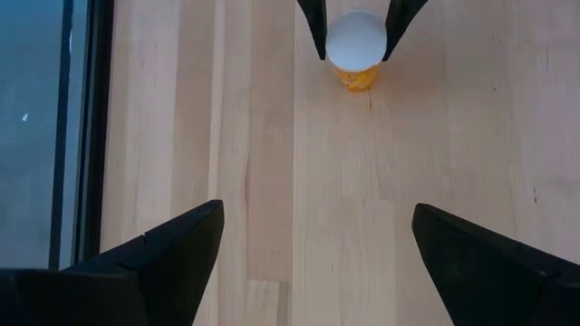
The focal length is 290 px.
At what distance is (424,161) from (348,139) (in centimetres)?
7.0

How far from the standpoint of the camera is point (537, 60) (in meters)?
0.24

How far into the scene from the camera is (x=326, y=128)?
0.28 m

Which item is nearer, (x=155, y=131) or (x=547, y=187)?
(x=547, y=187)

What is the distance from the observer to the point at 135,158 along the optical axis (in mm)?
346

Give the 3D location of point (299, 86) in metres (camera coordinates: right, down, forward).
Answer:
(0.007, -0.080, 0.296)

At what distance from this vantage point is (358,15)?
21.6 cm

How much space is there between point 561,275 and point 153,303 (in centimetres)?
8.4

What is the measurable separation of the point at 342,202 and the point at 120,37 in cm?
34.2

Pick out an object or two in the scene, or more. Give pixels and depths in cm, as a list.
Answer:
- table (316, 213): 28.1 cm

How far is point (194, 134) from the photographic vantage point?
326 millimetres

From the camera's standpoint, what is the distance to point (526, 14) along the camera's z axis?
0.803ft

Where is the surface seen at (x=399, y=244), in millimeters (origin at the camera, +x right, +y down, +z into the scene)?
(94, 70, 258)

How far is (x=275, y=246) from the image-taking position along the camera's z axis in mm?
289

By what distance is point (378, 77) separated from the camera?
0.903ft

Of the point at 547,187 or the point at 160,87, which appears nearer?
the point at 547,187

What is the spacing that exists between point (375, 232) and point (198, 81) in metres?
0.25

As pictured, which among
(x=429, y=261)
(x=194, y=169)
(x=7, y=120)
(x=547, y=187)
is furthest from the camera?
(x=7, y=120)
